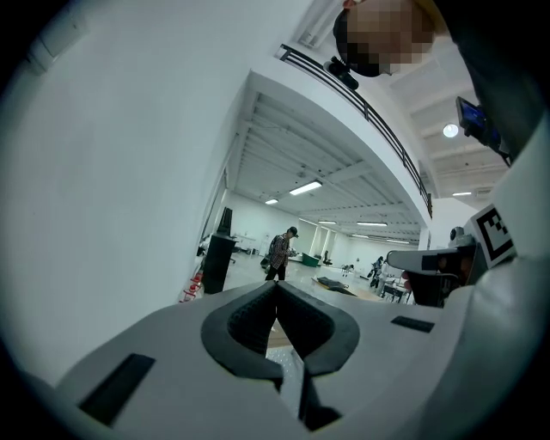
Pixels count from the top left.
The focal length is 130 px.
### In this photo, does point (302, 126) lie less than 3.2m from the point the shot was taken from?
yes

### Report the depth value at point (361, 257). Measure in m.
5.62m

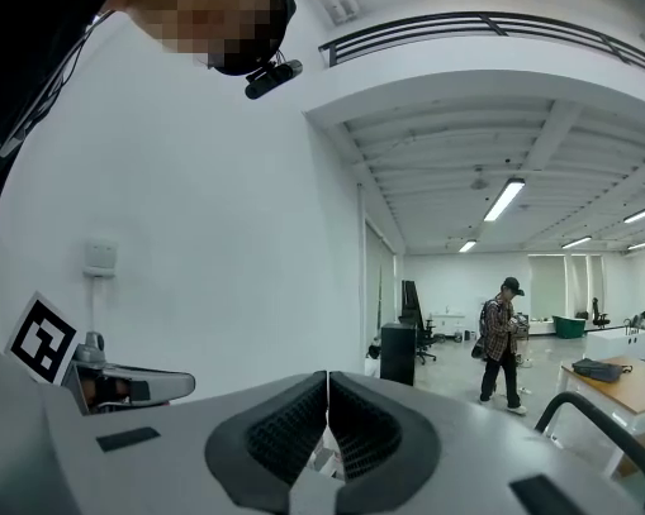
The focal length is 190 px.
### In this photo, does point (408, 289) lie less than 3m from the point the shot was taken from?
no

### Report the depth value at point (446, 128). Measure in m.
1.40m

